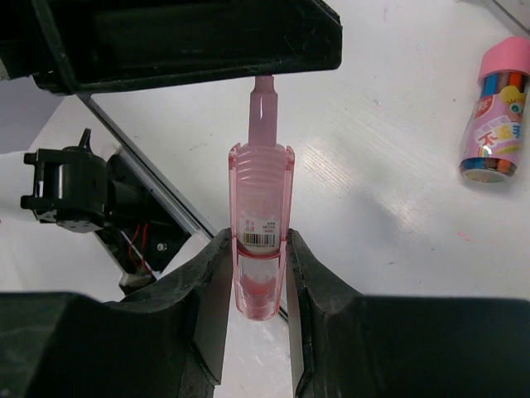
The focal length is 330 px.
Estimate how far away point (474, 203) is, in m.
0.305
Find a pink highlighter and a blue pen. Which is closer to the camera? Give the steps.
Pink highlighter: at (260, 165), depth ≈ 12.5 cm
Blue pen: at (490, 83), depth ≈ 29.0 cm
Compare the depths: 12.5 < 29.0
Answer: pink highlighter
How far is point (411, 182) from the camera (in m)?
0.332
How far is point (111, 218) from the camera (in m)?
0.398
